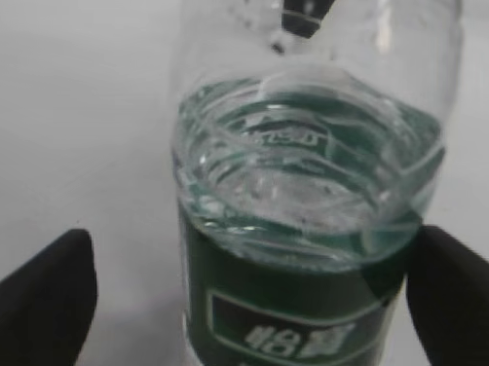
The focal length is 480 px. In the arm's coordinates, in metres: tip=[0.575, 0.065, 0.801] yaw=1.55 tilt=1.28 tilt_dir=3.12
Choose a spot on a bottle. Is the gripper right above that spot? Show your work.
Bottle: pixel (290, 264)
Where the gripper would land: (246, 364)
Gap right in the picture ≈ 0.007 m
Gap up in the picture ≈ -0.015 m, after correcting for the viewing angle (in raw pixels, the point is above the landing spot)
Picture right, in the arm's axes = (cos(yaw), sin(yaw)) = (cos(1.55), sin(1.55)) = (0.021, 1.000)
Picture up, in the arm's axes = (-sin(yaw), cos(yaw)) = (-1.000, 0.021)
Move = gap right × picture right + gap up × picture up = 0.007 × (0.021, 1.000) + (-0.015) × (-1.000, 0.021) = (0.015, 0.007) m
Target = tip + move = (0.575, 0.065) + (0.015, 0.007) = (0.590, 0.072) m
Length of the move = √(0.015² + 0.007²) = 0.017 m
Lined up (within 0.02 m)? 0.017 < 0.02, so yes
